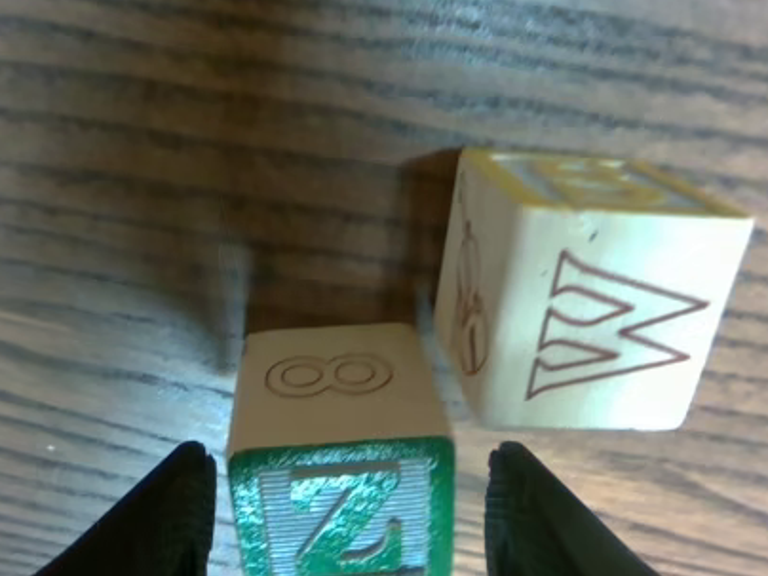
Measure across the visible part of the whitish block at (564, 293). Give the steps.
Physical span ≈ 3.8 cm
Edge pixels: (441, 273), (718, 318)
Span in the image = √((718 − 441)² + (318 − 273)²) = 281 px
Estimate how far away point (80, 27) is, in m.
0.086
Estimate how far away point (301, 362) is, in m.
0.097
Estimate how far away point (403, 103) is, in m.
0.093
